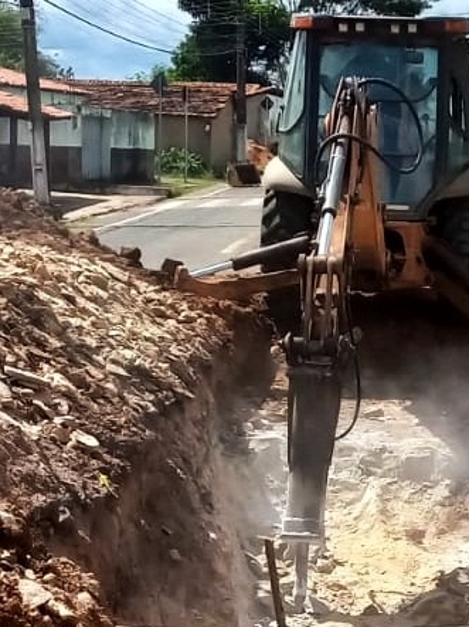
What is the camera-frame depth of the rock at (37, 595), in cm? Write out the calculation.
Edges: (19, 596), (53, 596)
Actual size parallel to the image plane ≈ 11.6 cm
Size in the image = 53 − 19 = 34 px
Focal length ≈ 1200 px
Depth = focal length × actual size / size in the image = 1200 × 11.6 / 34 = 409.4 cm
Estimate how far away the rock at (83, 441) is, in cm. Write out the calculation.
Edges: (70, 434), (100, 447)
Actual size parallel to the image plane ≈ 15.8 cm
Size in the image = √((100 − 70)² + (447 − 434)²) = 33 px
Depth = focal length × actual size / size in the image = 1200 × 15.8 / 33 = 574.5 cm
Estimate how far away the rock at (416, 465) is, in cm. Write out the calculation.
Edges: (399, 466), (434, 466)
Actual size parallel to the image plane ≈ 25.0 cm
Size in the image = 434 − 399 = 35 px
Depth = focal length × actual size / size in the image = 1200 × 25.0 / 35 = 857.1 cm
